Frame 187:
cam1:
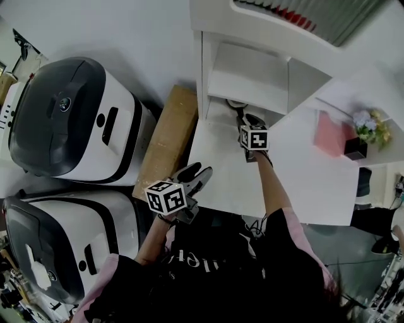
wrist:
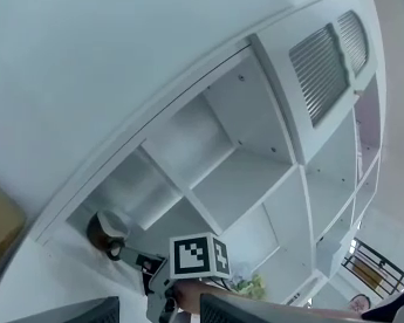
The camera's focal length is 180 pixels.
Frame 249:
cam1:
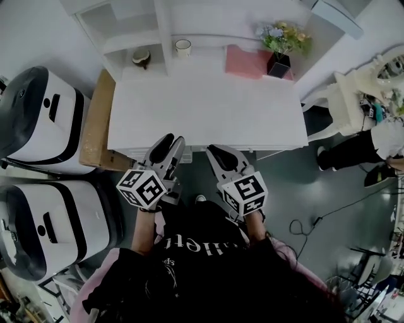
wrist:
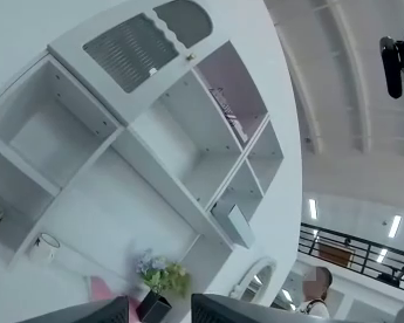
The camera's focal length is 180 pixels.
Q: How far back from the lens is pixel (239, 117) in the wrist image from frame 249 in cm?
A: Pixel (239, 117) in the wrist image from frame 249 sits about 107.3 cm away.
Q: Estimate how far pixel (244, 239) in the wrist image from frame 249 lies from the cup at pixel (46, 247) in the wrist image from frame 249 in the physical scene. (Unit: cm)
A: Estimated: 73.4 cm.
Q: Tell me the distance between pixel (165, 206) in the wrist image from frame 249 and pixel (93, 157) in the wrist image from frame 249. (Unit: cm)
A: They're about 48.7 cm apart.
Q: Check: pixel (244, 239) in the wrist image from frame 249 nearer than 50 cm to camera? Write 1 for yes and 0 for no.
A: 0
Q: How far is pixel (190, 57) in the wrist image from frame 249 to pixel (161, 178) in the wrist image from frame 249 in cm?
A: About 42.8 cm, straight-line.
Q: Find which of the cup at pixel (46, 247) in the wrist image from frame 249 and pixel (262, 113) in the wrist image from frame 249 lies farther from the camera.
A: Pixel (262, 113) in the wrist image from frame 249 is the more distant one.
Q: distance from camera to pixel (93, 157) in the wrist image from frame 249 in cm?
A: Estimated at 39.9 cm.
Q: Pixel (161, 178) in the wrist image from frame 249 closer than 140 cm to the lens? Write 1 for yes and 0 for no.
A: 1
